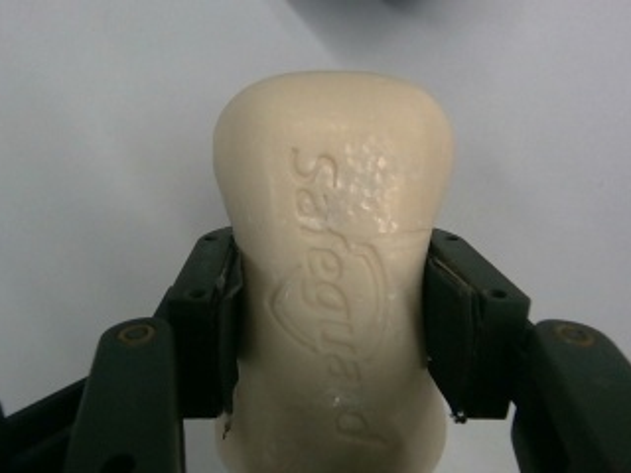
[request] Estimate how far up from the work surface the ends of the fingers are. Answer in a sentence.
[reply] I'd estimate 5.9 cm.
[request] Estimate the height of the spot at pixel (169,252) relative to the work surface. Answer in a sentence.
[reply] Its height is 0.0 cm.
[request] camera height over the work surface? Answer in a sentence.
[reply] The camera is at 17.0 cm.
